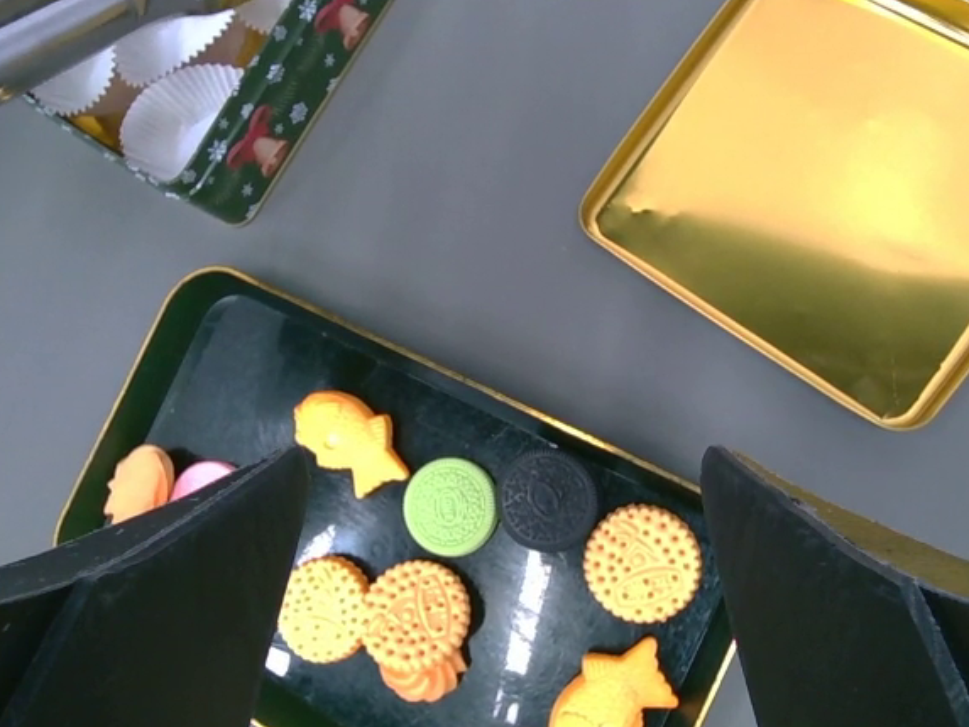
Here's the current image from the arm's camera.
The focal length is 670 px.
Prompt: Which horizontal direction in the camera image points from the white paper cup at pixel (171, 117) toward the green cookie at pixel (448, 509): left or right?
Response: right

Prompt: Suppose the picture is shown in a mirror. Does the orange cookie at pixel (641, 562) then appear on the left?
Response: yes

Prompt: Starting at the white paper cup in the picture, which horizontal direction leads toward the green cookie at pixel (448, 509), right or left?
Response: right

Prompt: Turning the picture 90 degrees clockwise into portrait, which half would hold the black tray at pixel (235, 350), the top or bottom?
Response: top

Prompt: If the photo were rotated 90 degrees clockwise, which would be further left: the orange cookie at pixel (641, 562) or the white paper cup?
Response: the orange cookie

